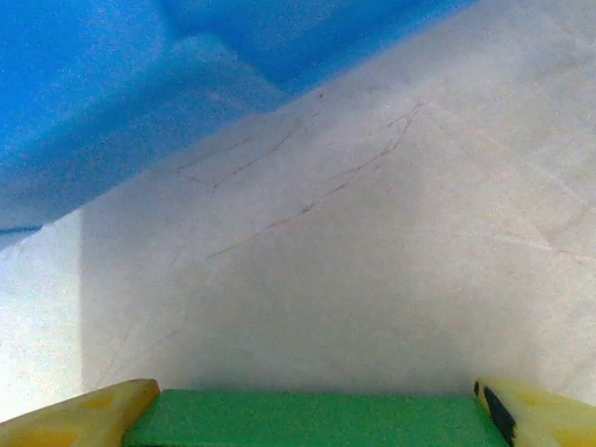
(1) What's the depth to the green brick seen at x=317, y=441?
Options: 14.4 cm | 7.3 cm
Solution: 7.3 cm
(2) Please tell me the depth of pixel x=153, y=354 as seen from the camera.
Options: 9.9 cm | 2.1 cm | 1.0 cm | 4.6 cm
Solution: 9.9 cm
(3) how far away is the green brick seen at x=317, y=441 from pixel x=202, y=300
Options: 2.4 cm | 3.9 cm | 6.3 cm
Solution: 3.9 cm
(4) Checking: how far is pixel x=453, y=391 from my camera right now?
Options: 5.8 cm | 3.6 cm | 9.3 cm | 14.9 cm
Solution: 9.3 cm
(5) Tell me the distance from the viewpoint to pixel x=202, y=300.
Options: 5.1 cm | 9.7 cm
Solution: 9.7 cm
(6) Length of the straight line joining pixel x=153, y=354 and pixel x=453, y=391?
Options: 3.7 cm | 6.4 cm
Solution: 6.4 cm
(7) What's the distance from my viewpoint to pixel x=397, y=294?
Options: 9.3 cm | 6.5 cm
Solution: 9.3 cm
